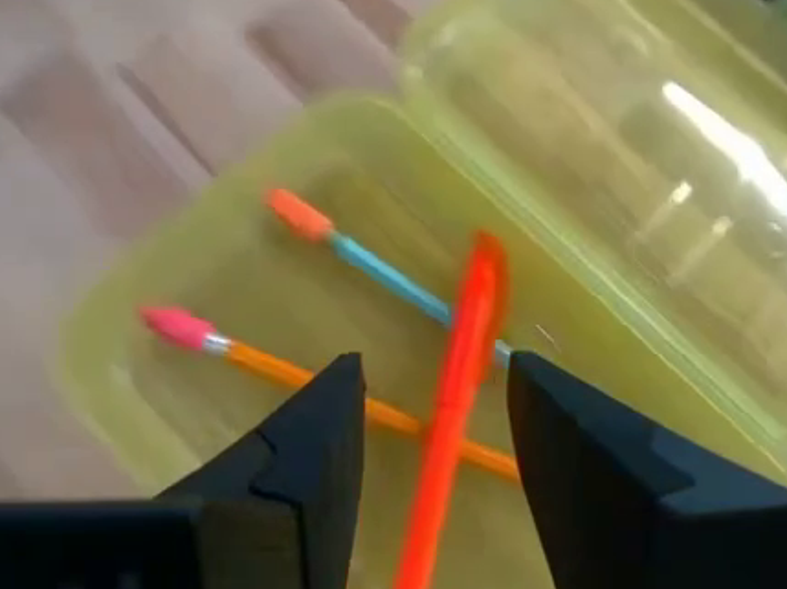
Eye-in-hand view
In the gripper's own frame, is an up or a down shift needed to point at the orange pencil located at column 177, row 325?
down

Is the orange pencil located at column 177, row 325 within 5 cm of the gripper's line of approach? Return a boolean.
False

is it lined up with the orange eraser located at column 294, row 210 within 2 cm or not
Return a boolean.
False

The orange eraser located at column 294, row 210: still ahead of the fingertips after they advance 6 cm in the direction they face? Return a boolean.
True

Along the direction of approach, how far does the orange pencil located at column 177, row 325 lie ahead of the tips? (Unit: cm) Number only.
8.7

